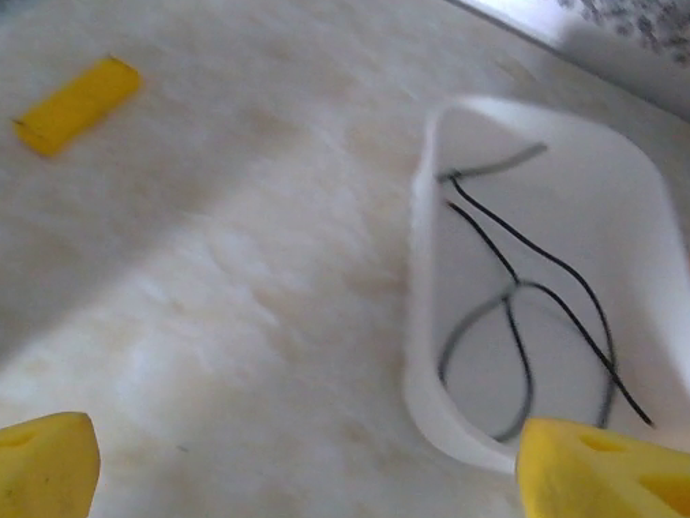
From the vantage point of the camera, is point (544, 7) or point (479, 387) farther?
point (544, 7)

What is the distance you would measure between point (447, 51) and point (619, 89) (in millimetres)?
180

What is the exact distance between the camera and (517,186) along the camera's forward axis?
1.379ft

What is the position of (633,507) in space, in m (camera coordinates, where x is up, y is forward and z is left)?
(-0.030, 0.067, -0.035)

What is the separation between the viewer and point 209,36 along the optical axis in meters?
0.430

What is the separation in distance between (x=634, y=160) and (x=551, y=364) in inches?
6.06

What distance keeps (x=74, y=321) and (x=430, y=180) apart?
0.220 m

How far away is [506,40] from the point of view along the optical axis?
1.761ft

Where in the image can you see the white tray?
[422, 271]

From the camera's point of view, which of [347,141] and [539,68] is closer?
[347,141]

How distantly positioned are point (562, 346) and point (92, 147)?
0.335 metres

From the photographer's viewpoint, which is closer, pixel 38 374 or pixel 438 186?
pixel 38 374

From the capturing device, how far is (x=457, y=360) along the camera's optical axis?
0.332 m

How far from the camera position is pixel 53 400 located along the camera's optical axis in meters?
0.260

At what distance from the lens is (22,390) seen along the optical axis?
258 millimetres

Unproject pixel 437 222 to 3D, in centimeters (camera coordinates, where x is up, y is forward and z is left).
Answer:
(2.6, 38.3, -6.4)

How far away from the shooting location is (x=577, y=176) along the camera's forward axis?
1.333 ft

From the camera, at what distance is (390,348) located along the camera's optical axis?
32.8 centimetres
